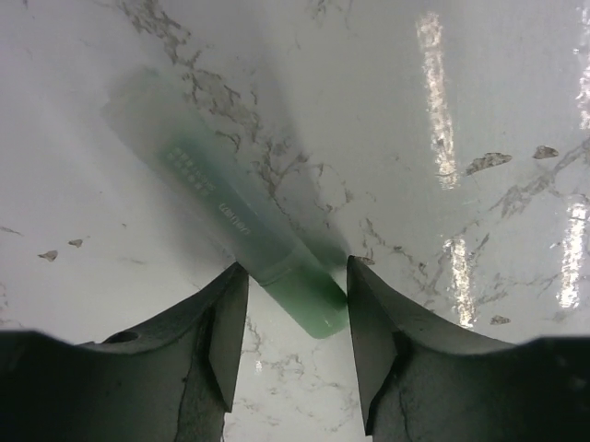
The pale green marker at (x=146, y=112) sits 3 inches from the gripper's fingertips.
